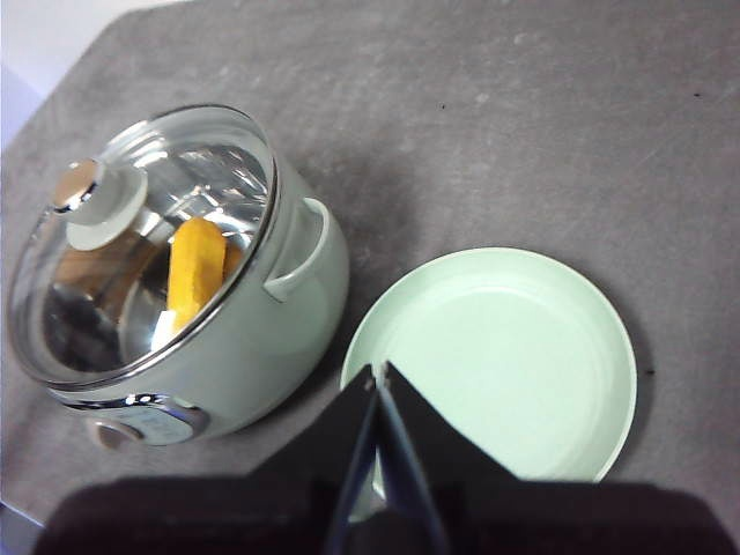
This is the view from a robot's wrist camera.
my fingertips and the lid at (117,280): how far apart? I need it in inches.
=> Something like 15.6 in.
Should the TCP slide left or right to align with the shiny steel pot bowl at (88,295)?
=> Easy: left.
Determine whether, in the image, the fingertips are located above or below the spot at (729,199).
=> The fingertips appear below the spot at (729,199) in the image.
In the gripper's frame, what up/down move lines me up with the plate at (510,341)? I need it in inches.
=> The up/down offset of the plate at (510,341) from the tool axis, in gripper coordinates, is 4.3 in down.
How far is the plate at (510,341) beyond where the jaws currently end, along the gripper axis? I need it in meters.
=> 0.220 m from the fingertips.
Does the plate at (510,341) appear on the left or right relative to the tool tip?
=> Right, that's it.
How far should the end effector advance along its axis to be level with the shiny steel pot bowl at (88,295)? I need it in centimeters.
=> Approximately 28.1 cm.
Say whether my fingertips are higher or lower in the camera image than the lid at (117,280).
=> In the camera image, the fingertips appear lower than the lid at (117,280).
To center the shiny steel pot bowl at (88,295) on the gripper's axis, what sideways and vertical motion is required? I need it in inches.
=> The gripper should go 9.4 in to the left and 3.9 in down.
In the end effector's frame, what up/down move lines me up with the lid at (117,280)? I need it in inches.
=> The TCP, moving up or down in the gripper's frame to center on the lid at (117,280), needs to go 3.8 in down.
